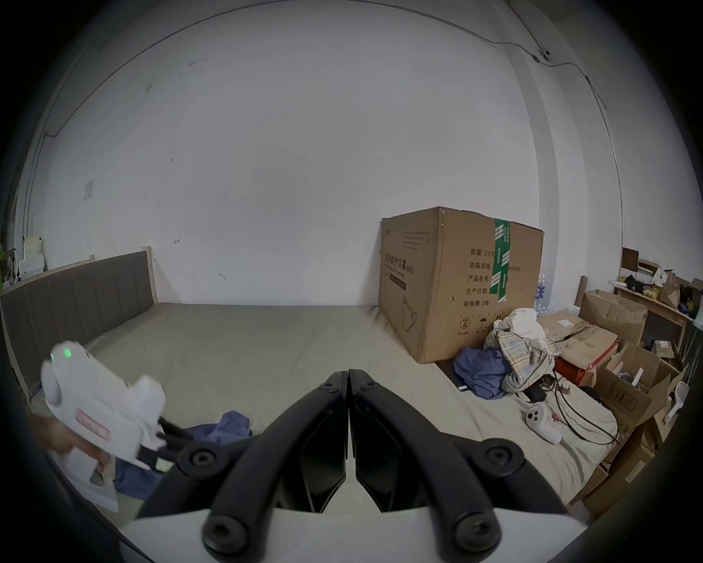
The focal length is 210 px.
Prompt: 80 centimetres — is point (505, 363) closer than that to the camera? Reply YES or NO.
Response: YES

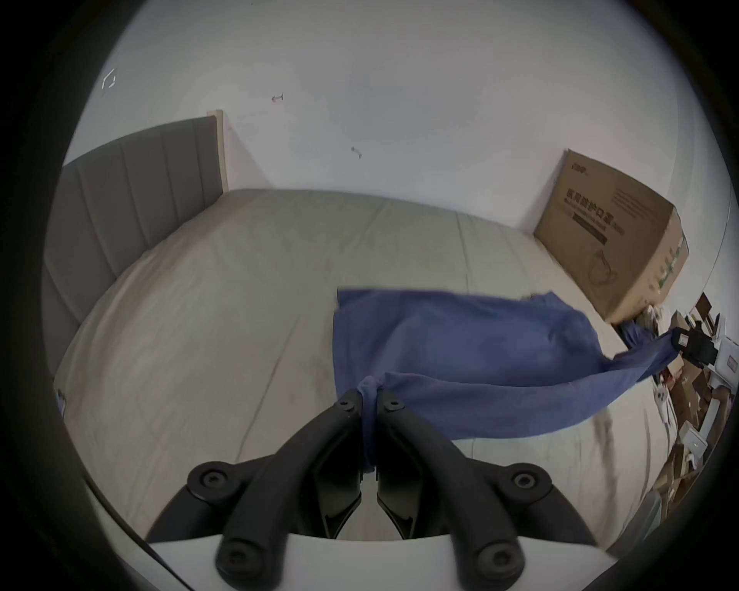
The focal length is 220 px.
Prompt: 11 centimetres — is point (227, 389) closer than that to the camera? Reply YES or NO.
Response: NO

